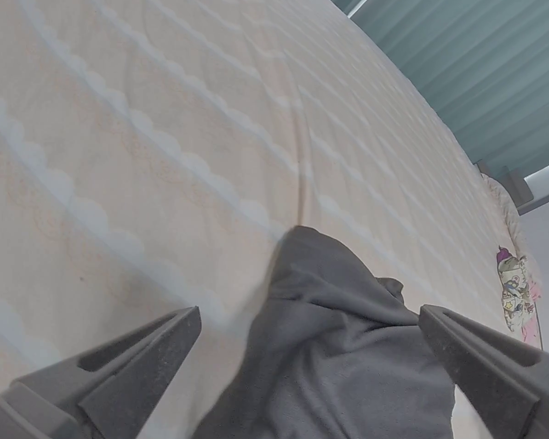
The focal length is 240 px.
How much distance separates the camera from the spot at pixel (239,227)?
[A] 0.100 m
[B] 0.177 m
B
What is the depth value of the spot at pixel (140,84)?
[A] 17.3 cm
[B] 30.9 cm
A
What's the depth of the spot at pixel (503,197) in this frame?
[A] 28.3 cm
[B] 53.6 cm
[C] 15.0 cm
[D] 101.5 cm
D
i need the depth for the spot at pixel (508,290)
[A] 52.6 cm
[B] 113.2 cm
A
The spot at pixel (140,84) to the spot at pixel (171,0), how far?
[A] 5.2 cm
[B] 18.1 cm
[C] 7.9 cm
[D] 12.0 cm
B
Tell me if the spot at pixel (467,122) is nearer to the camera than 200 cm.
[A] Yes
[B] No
A
